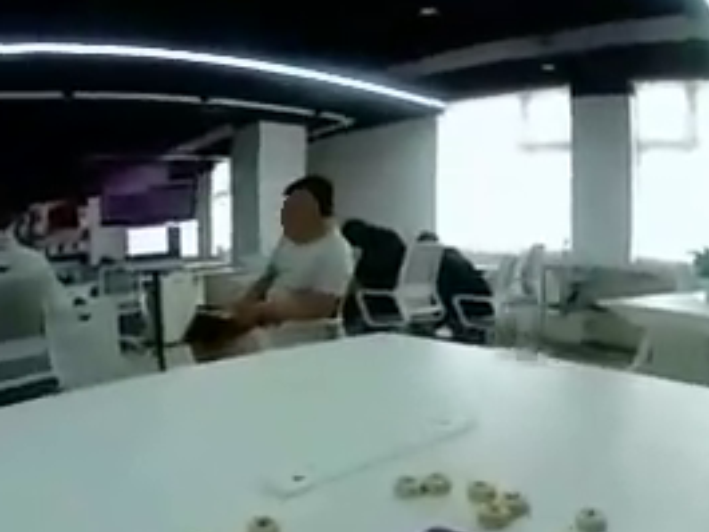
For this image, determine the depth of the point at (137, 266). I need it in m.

Close to 3.171 metres.

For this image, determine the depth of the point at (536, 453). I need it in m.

Close to 0.571 metres.

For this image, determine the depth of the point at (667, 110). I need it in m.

Close to 4.313 metres.

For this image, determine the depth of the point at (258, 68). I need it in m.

Close to 4.642 metres.

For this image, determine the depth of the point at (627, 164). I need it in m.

Close to 4.585 metres.

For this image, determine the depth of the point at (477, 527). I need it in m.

Close to 0.411 metres.

